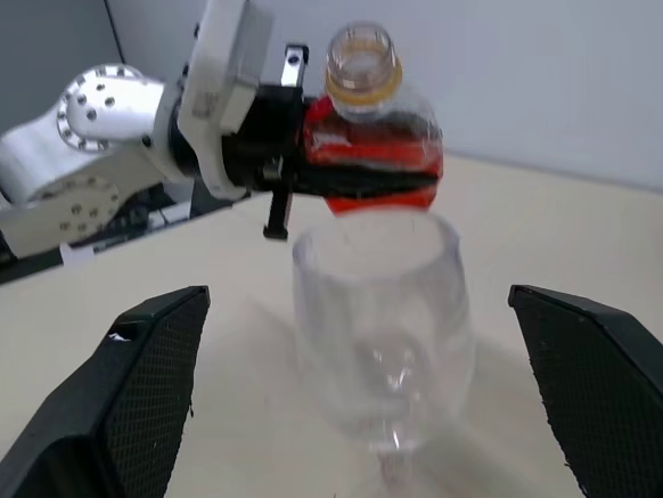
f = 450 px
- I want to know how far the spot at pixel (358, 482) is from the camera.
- It's about 10.7 in away.
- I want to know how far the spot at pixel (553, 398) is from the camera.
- It's about 3.4 in away.
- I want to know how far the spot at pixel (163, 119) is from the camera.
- It's about 9.1 in away.
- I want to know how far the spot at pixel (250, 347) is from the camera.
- It's about 15.6 in away.
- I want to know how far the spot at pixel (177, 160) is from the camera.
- It's about 9.6 in away.
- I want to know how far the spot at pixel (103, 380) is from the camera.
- It's about 2.4 in away.
